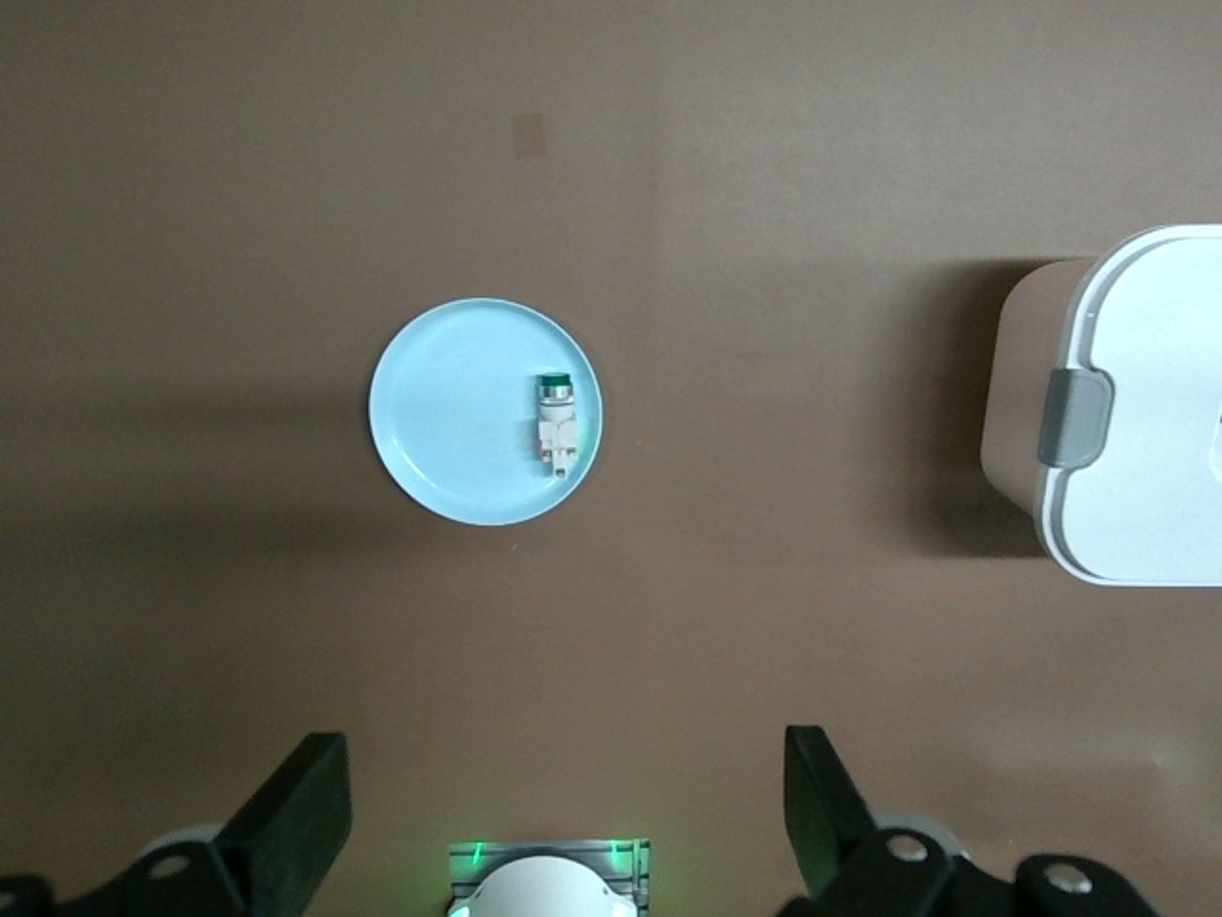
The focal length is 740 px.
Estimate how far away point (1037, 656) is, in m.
0.688
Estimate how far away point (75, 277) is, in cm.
56.4
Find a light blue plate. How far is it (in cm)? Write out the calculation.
Location: (455, 377)
Edge pixels: (369, 411), (602, 411)
Size in pixels = 602 - 369 = 233 px
True size ≈ 18.6 cm
Distance = focal length * true size / size in pixels = 740 * 18.6 / 233 = 59.1 cm
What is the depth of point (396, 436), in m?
0.601
